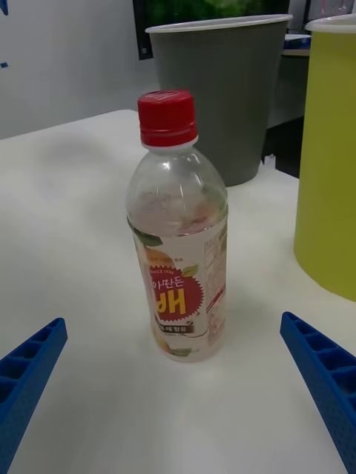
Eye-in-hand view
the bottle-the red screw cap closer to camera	the red screw cap
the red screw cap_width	0.029m
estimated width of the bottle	0.062m
